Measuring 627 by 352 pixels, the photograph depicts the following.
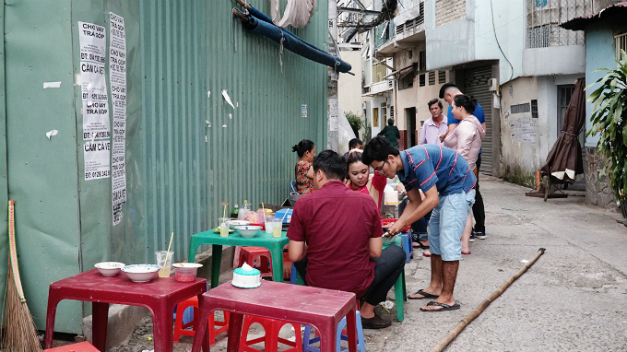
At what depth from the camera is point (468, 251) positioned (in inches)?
282

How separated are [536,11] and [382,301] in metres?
12.7

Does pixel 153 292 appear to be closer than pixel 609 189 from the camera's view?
Yes

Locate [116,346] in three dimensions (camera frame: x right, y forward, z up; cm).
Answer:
(-135, 397, -117)

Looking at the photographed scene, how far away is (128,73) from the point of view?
4.38 meters

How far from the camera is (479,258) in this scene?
6.95m

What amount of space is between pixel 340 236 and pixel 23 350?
206 centimetres

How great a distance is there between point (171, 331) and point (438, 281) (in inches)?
116

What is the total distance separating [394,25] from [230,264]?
22965mm

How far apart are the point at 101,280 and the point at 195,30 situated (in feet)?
10.3

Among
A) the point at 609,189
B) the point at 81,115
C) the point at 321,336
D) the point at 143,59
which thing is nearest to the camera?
the point at 321,336

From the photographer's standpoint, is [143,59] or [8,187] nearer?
[8,187]

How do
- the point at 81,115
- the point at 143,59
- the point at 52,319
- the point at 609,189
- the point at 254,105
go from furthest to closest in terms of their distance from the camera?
the point at 609,189, the point at 254,105, the point at 143,59, the point at 81,115, the point at 52,319

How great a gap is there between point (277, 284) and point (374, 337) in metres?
1.41

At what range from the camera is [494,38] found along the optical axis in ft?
56.3

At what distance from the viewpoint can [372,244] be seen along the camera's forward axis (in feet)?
12.9

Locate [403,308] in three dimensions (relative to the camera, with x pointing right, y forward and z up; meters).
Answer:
(0.77, 4.95, -1.13)

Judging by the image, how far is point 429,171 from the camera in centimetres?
456

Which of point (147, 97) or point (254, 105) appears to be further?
point (254, 105)

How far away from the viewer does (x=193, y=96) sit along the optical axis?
220 inches

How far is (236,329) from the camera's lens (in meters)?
3.40

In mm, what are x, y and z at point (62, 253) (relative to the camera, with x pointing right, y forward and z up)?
(-1642, 3791, -509)

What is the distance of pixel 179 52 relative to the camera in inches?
209
